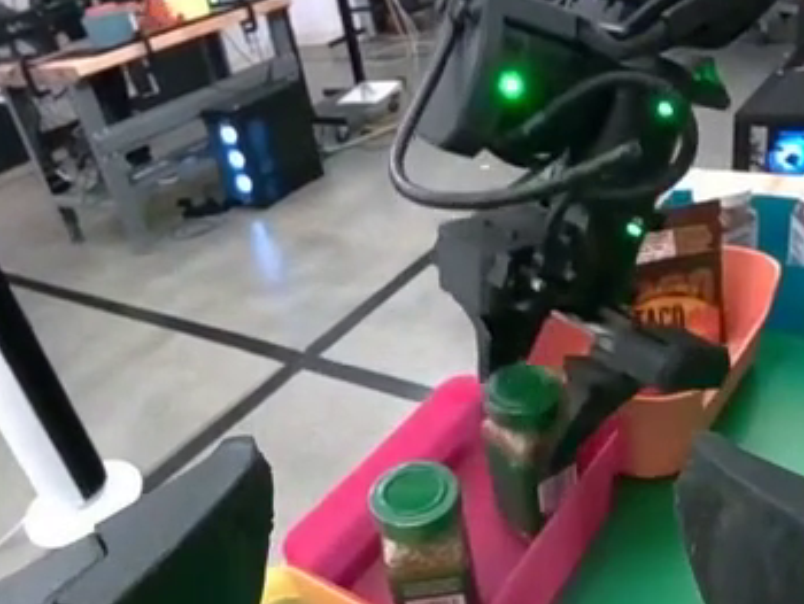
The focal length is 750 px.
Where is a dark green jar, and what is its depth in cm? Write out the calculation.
Position in the image: (414, 501)
Opposite edges: (381, 557), (467, 541)
Apparent size = sqrt((467 - 381)**2 + (557 - 541)**2) = 87 px
Real size ~ 4.3 cm
Depth = focal length * real size / apparent size = 750 * 4.3 / 87 = 37.1 cm
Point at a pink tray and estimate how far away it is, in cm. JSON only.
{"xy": [522, 570], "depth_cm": 37.0}
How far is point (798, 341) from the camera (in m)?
0.59
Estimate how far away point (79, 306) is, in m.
3.10
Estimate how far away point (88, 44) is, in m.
3.18
